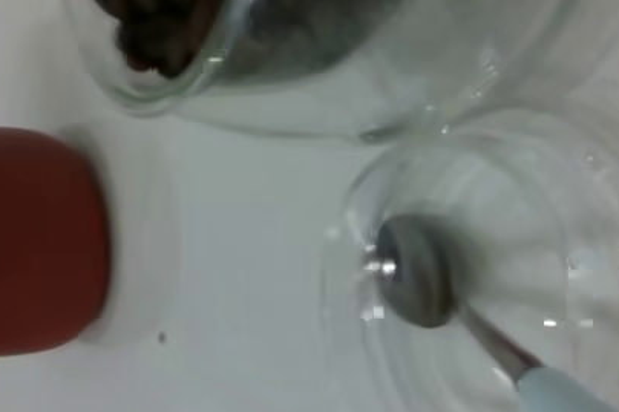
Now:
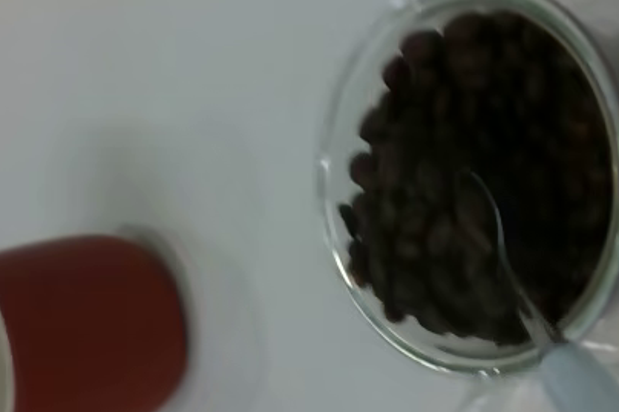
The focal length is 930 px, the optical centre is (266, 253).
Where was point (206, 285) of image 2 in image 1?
[126, 180]
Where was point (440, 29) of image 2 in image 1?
out of view
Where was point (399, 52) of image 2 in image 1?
out of view
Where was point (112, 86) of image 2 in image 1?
out of view
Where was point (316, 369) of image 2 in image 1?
[224, 251]
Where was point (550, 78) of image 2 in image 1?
out of view
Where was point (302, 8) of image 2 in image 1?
out of view
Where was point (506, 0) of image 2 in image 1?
out of view
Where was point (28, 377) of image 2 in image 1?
out of view
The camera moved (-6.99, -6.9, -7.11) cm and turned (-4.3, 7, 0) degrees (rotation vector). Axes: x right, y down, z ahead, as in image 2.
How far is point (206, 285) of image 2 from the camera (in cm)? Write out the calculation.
Same point in image 1: (126, 180)
Lens distortion: small
With the camera's turn undone = (126, 180) rotated by (4.3, -7, 0) degrees = (5, 106)
Parallax in x = 5 − 206 = -201 px
Pixels from centre = 5 − 266 = -261 px
Depth = (focal length × move right − pixels from centre × move ahead) ÷ parallax = (930 × (-6.99) − (-261) × (-7.11)) ÷ (-201) = (-6500.7 − 1855.71) ÷ (-201) = -8356.41 ÷ (-201) = 41.6 cm
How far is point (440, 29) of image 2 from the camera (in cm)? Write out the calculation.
Same point in image 1: out of view, so can't triangulate
Depth by eye ≈ 22.8 cm
